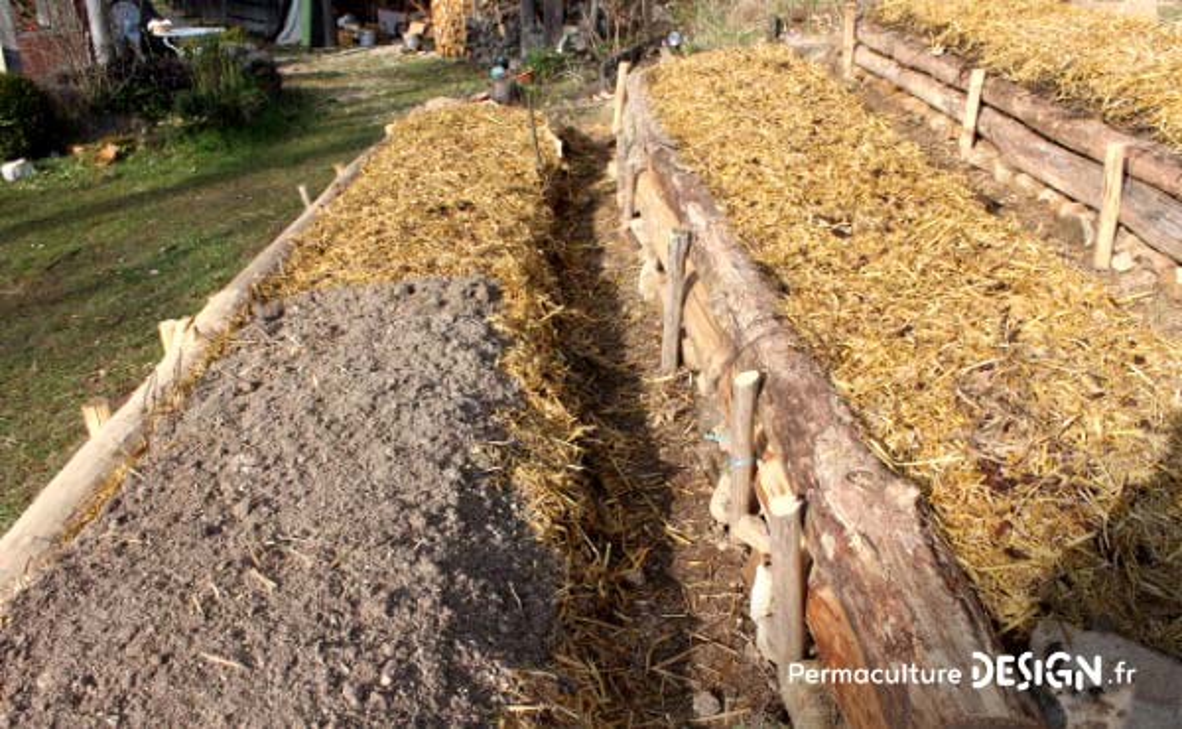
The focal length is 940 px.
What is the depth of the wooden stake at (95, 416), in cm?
509.4
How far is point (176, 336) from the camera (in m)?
6.080
